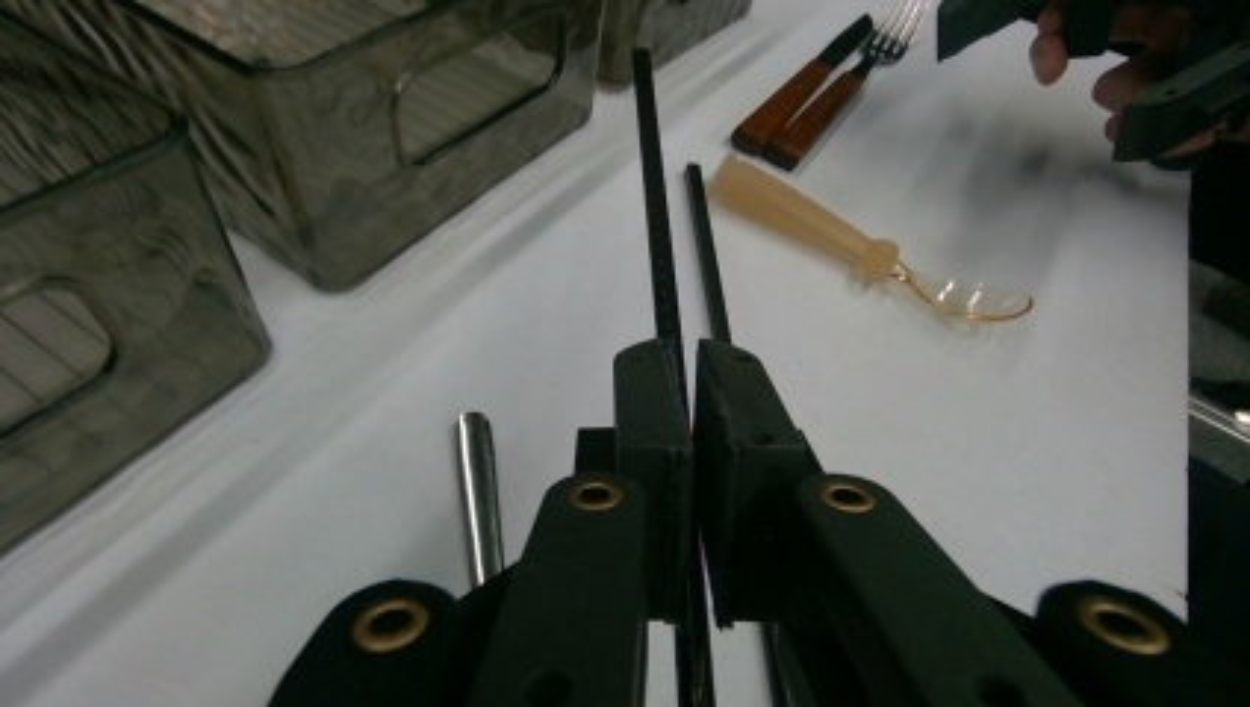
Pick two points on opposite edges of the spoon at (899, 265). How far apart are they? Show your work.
Real span ≈ 13.0 cm
Edges: (713, 176), (1009, 317)
Span in pixels = √((1009 - 713)² + (317 - 176)²) = 328 px
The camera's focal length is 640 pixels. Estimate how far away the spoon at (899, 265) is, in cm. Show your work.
Depth = focal length · real span / span in pixels = 640 · 13.0 / 328 = 25.4 cm
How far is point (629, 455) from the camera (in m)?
0.075
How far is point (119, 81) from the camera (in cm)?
13.8
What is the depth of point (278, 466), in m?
0.171
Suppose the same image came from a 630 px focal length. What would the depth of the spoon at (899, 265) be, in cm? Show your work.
Depth = focal length · real span / span in pixels = 630 · 13.0 / 328 = 25.0 cm
